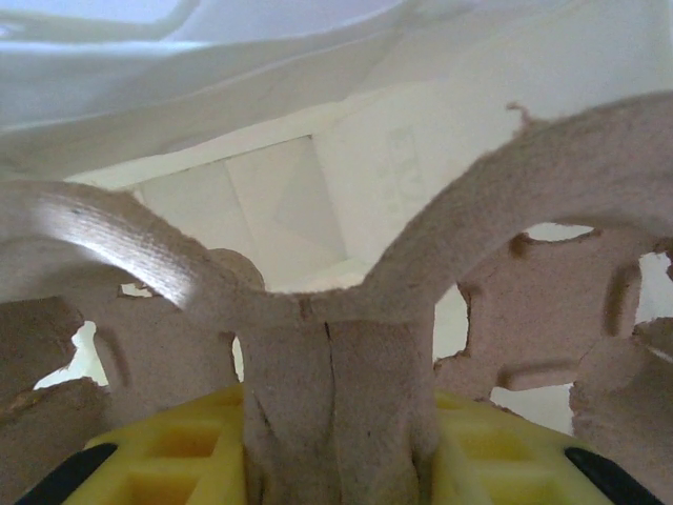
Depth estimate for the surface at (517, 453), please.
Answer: ~6.5 cm
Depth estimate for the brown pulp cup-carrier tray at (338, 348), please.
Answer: ~6.6 cm
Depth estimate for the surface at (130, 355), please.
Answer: ~10.1 cm
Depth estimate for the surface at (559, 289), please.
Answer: ~9.5 cm
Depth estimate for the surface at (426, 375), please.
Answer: ~6.7 cm
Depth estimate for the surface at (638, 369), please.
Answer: ~10.1 cm
